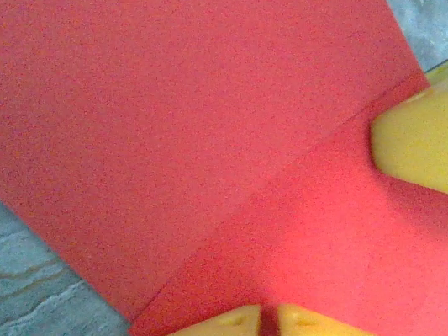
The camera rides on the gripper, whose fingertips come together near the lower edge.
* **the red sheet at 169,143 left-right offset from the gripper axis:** Left 2.2 centimeters.
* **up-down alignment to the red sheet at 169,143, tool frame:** Up 5.1 centimeters.
